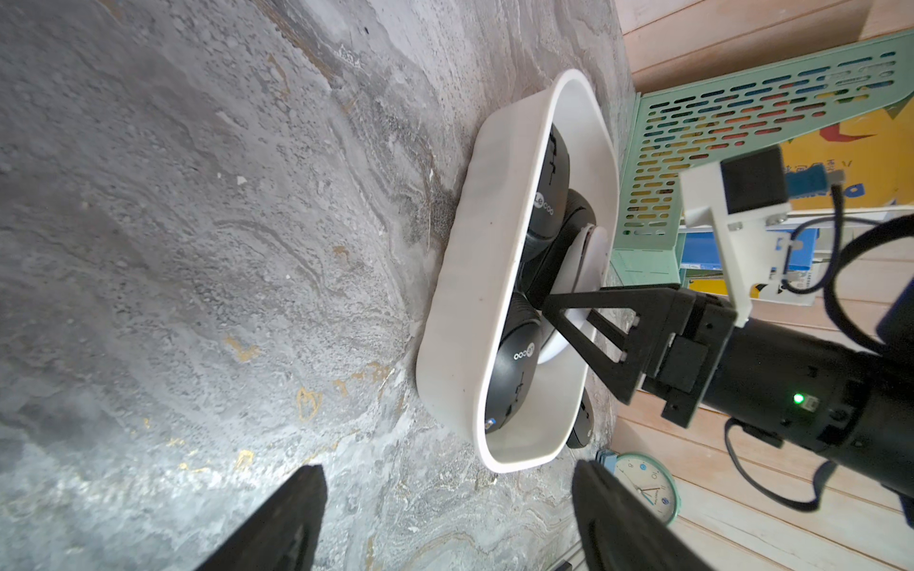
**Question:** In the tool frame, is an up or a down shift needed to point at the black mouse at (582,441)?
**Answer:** Move down.

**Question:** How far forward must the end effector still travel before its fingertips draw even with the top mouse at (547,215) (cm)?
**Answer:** The top mouse at (547,215): 14.0 centimetres.

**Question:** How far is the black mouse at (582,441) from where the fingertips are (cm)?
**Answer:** approx 39.3 centimetres

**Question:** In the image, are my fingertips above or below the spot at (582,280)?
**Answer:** The fingertips appear below the spot at (582,280) in the image.

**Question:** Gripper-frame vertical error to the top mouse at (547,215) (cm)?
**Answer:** Move 3.7 centimetres up.

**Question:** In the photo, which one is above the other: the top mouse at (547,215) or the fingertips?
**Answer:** In the photo, the top mouse at (547,215) is above the fingertips.

